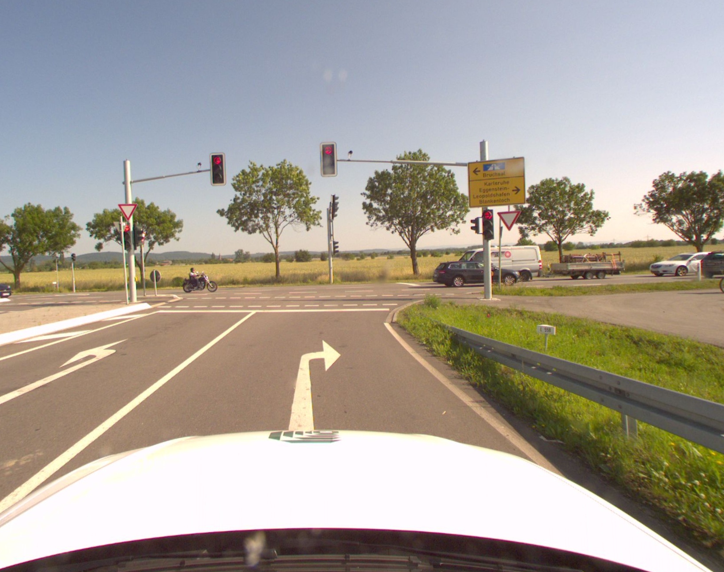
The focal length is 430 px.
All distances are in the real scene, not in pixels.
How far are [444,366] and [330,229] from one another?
96.4 ft

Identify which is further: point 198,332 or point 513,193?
point 513,193

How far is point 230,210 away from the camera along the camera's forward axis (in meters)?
40.8

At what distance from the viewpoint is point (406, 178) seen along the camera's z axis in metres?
40.1

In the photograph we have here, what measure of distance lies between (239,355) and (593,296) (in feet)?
54.2

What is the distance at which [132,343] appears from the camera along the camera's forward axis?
7923mm

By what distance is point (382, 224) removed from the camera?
4873 centimetres

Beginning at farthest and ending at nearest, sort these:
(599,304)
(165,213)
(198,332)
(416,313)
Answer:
(165,213) → (599,304) → (416,313) → (198,332)

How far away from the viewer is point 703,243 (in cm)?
4877

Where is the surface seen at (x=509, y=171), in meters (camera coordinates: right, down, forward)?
(5.37, -4.25, 16.98)

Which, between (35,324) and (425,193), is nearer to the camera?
(35,324)

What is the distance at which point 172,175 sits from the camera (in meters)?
17.1

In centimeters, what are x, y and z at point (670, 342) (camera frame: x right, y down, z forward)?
(621, 112, 995)

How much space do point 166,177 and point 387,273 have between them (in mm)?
32568

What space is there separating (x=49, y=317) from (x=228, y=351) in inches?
289

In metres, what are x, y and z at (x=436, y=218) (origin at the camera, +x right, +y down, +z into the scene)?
(6.67, -6.32, 41.71)

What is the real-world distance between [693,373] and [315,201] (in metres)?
37.9

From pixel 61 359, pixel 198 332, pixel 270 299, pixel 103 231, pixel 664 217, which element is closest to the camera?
pixel 61 359

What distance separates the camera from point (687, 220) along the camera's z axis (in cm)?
5024

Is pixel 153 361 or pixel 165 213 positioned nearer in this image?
pixel 153 361

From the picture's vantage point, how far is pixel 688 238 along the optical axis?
161 ft

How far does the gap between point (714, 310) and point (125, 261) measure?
63.1 ft

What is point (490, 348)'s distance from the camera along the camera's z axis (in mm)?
6896
